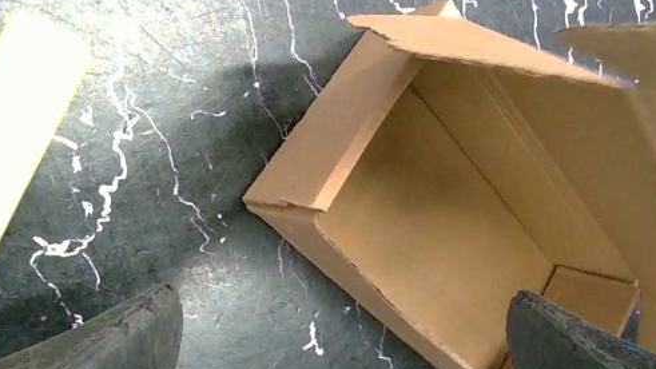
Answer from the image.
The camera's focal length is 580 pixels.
Question: Which side border of the image, left or right, has less space between it and the box near (485, 171)?
Answer: right

Question: Does a leftward nudge carry the box near (485, 171) away from the centre or toward the centre of the image?
Answer: toward the centre

